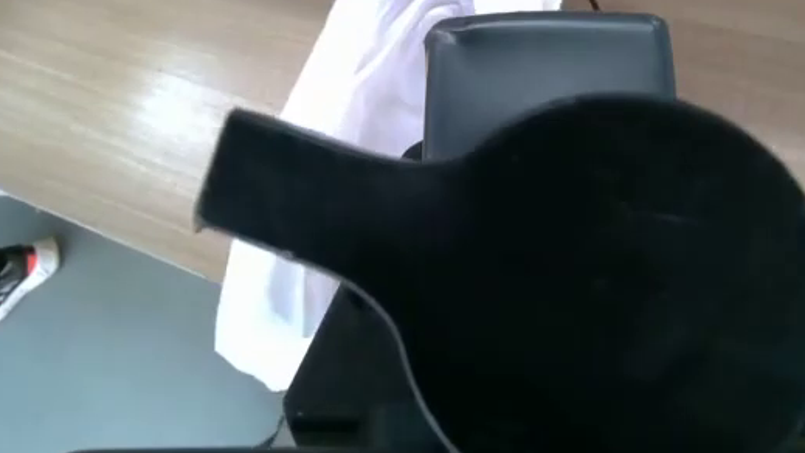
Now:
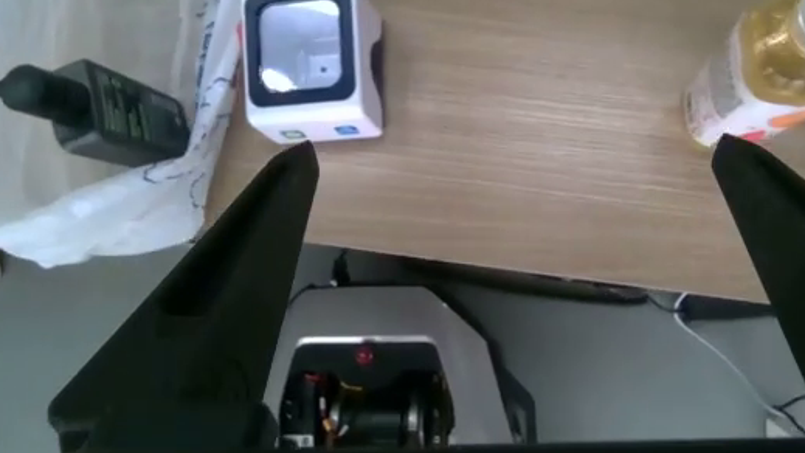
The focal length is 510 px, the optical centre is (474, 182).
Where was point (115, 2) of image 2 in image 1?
[380, 109]
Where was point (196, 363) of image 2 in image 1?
on the gripper
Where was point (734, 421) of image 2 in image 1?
out of view
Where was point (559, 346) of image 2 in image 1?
out of view
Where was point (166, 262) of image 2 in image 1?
hidden
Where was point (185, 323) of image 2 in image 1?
on the gripper
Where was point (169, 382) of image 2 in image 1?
on the gripper
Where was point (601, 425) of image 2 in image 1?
out of view
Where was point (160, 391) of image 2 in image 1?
on the gripper
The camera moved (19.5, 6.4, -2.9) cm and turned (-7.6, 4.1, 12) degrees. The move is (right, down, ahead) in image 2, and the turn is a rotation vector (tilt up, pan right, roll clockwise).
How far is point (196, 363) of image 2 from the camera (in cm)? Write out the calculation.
In image 1: it moves with the camera, so can't triangulate
Depth by eye ≈ 7.0 cm
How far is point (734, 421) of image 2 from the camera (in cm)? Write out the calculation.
In image 1: out of view, so can't triangulate
Depth by eye ≈ 99.2 cm
